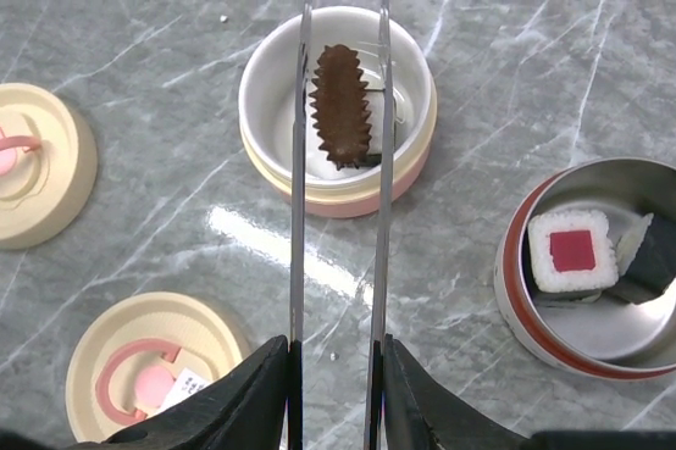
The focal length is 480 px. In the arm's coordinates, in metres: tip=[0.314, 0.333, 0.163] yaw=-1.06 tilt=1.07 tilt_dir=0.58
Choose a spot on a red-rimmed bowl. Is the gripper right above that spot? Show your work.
Red-rimmed bowl: at (608, 338)
Where the gripper would land: (374, 365)
Offset right in the picture ~ 0.137 m
Offset up in the picture ~ 0.015 m
Picture right, in the arm's axes = (cos(yaw), sin(yaw)) = (cos(-1.06), sin(-1.06)) = (0.489, -0.872)
Picture up, in the arm's axes = (-sin(yaw), cos(yaw)) = (0.872, 0.489)
Move = offset right * picture right + offset up * picture up = 0.137 * (0.489, -0.872) + 0.015 * (0.872, 0.489) = (0.080, -0.112) m
Target = tip + move = (0.314, 0.333) + (0.080, -0.112) = (0.394, 0.221) m
Length of the move = sqrt(0.080**2 + (-0.112)**2) = 0.138 m
Lined up (within 0.02 m)? 0.138 >= 0.02, so no
